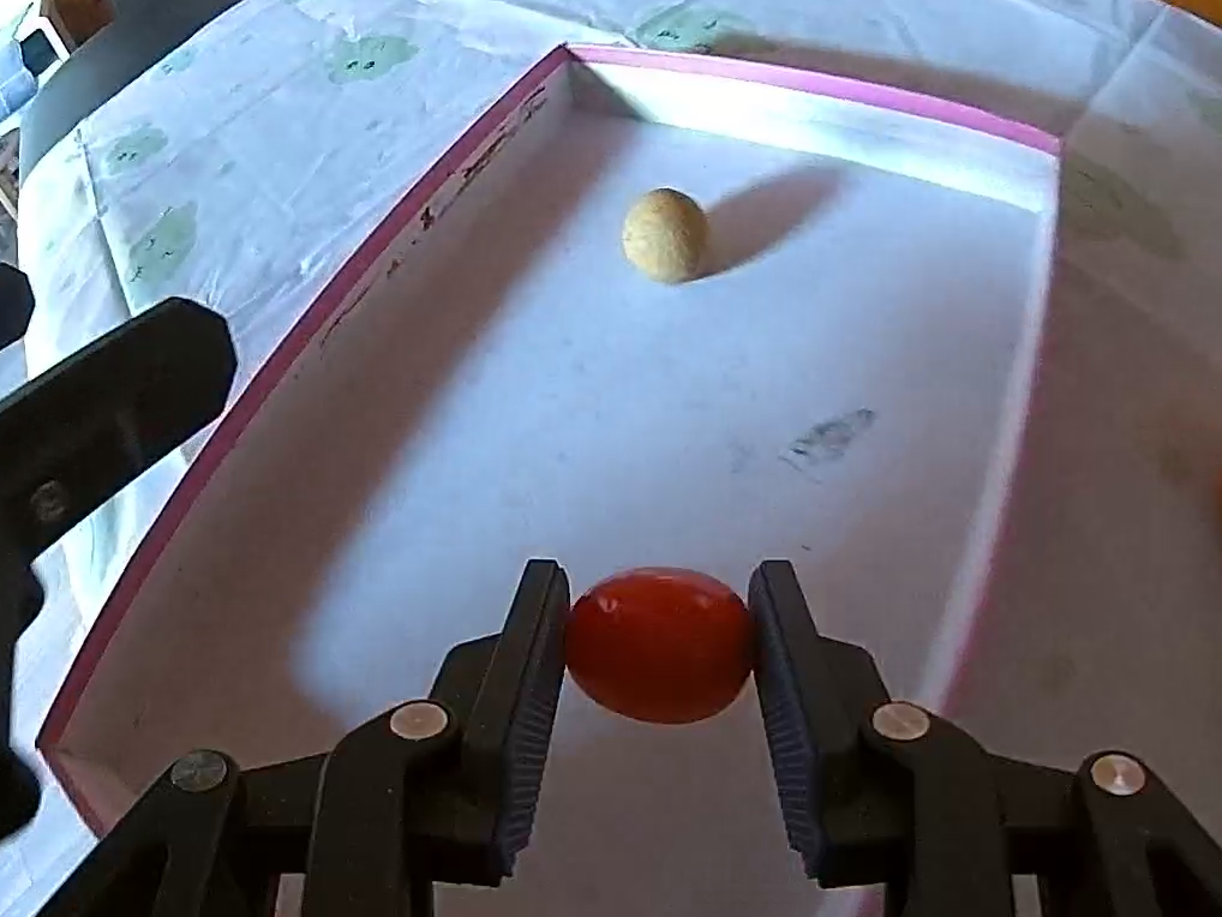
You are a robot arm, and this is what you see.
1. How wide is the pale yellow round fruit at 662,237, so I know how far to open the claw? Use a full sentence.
Edge to edge, the pale yellow round fruit at 662,237 spans 24 millimetres.
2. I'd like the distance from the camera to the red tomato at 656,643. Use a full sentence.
The red tomato at 656,643 has a depth from the camera of 102 millimetres.
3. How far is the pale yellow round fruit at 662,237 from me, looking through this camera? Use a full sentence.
Seen from the camera, the pale yellow round fruit at 662,237 lies at a depth of 203 millimetres.
